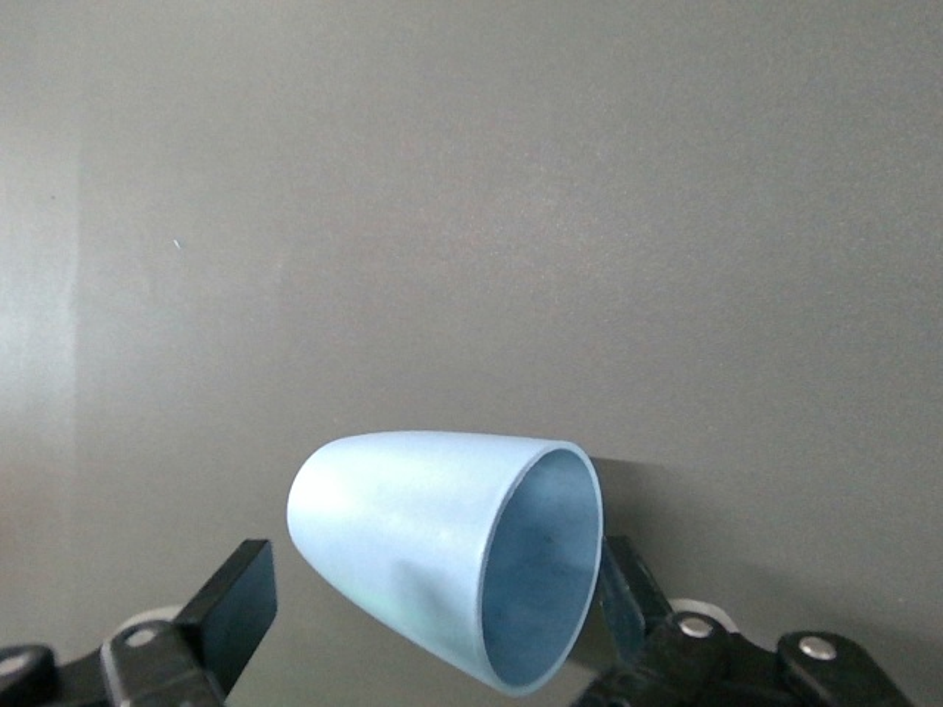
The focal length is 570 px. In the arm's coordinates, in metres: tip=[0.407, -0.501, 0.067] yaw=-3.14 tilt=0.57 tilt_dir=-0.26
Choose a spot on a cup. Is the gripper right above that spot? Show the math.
Cup: pixel (442, 553)
Spot straight below the gripper: (440, 575)
Error right in the image ≈ 0.002 m
Error up in the image ≈ 0.007 m
Image right, in the arm's axes = (cos(yaw), sin(yaw)) = (cos(-3.14), sin(-3.14)) = (-1.000, -0.002)
Image up, in the arm's axes = (-sin(yaw), cos(yaw)) = (0.002, -1.000)
Move = error right × image right + error up × image up = 0.002 × (-1.000, -0.002) + 0.007 × (0.002, -1.000) = (-0.002, -0.007) m
Target = tip + move = (0.407, -0.501) + (-0.002, -0.007) = (0.405, -0.508) m
Length of the move = √((-0.002)² + (-0.007)²) = 0.007 m
Lined up (within 0.02 m)? 0.007 < 0.02, so yes
